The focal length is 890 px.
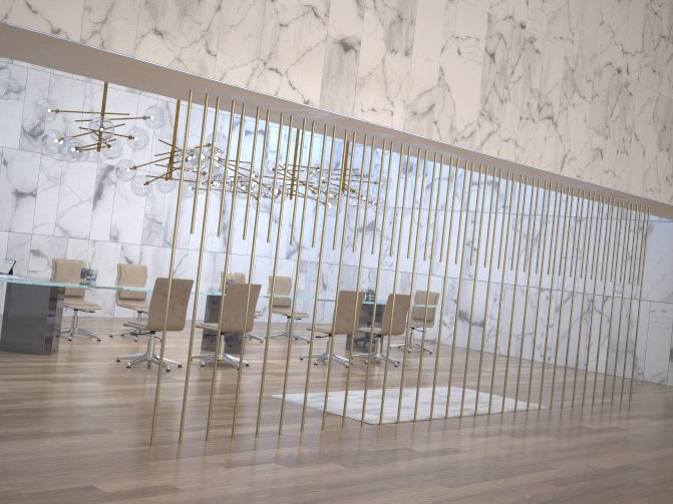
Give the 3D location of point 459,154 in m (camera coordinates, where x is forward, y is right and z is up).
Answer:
(8.44, 1.16, 0.92)

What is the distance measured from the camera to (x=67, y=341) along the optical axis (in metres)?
11.0

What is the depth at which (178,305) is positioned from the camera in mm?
9635

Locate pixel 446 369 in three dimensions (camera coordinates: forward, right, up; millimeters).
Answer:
(12642, 1551, -1653)

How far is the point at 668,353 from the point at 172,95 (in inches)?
389

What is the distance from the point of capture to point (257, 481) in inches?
215

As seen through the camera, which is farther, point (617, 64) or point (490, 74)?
point (617, 64)

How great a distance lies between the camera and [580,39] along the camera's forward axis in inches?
363

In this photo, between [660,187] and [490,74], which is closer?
[490,74]

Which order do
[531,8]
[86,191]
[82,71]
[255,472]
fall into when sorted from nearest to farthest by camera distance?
[255,472] → [82,71] → [531,8] → [86,191]

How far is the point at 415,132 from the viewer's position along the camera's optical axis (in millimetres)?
7405

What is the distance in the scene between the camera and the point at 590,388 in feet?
40.3

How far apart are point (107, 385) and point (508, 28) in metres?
4.98

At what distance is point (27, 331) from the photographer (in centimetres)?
960

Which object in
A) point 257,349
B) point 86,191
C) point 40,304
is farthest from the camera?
point 86,191

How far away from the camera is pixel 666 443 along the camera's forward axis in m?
8.54

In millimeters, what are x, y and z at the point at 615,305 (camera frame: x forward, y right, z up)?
(14436, 4461, -849)

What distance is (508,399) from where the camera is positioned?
1018 centimetres

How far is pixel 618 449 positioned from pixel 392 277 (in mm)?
9866

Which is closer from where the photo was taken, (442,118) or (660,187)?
(442,118)

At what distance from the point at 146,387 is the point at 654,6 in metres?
7.14

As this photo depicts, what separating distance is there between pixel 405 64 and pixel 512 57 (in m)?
1.57

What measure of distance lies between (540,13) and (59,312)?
6034mm
